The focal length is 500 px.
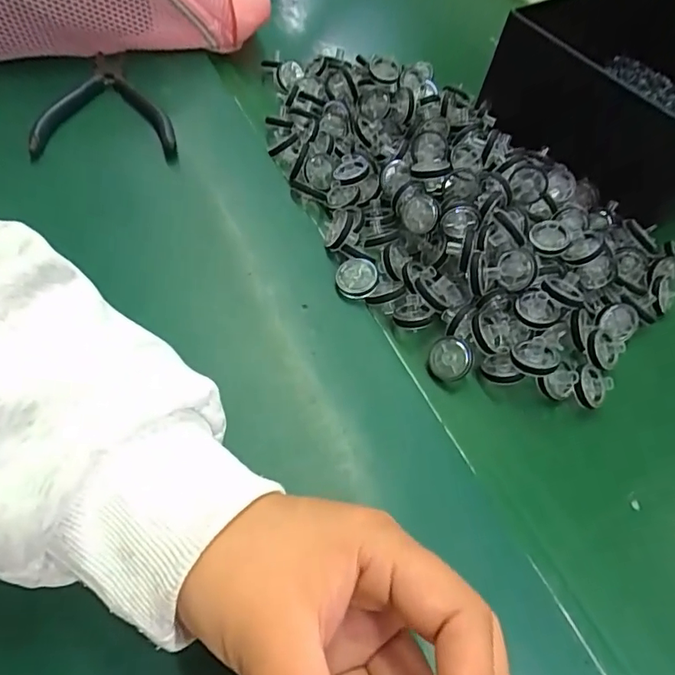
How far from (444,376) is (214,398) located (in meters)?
0.131

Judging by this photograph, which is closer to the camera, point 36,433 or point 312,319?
point 36,433

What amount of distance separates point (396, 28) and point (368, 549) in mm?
1060

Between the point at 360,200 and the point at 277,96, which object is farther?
the point at 277,96

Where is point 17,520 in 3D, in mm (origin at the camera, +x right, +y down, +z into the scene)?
(-102, 58, 161)

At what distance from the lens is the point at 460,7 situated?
0.964 meters

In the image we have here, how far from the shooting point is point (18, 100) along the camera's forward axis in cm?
36.4

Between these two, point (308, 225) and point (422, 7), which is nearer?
point (308, 225)

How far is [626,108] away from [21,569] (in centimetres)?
47.1

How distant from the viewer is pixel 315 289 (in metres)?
0.301

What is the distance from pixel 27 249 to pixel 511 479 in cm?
25.6

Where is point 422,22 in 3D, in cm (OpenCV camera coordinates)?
(16.7, -62.3, 99.6)

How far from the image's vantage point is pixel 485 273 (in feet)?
0.963

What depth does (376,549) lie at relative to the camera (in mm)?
157

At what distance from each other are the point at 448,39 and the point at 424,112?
84.3cm

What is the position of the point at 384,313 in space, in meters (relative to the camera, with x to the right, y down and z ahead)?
(0.029, -0.015, 0.307)

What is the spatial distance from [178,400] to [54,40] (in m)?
0.346

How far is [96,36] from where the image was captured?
385mm

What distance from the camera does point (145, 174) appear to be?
36.7 cm

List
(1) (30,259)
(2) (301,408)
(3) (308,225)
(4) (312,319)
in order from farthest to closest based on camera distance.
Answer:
(3) (308,225)
(4) (312,319)
(2) (301,408)
(1) (30,259)

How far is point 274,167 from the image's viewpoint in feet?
1.203

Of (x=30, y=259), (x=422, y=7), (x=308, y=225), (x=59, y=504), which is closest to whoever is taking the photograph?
(x=59, y=504)

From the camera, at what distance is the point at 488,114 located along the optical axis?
1.316 feet
